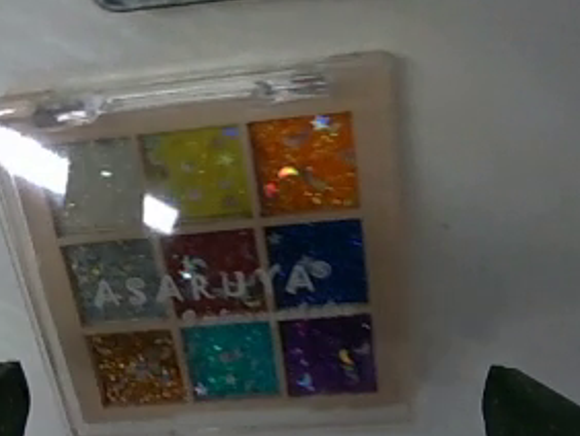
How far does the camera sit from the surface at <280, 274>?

The surface at <280, 274> appears at a camera distance of 15 cm.

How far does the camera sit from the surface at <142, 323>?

The surface at <142, 323> appears at a camera distance of 16 cm.

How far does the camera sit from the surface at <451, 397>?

The surface at <451, 397> appears at a camera distance of 16 cm.

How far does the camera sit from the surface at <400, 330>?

The surface at <400, 330> appears at a camera distance of 16 cm.

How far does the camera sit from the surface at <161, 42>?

The surface at <161, 42> appears at a camera distance of 14 cm.

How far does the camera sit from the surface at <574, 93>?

The surface at <574, 93> appears at a camera distance of 14 cm.

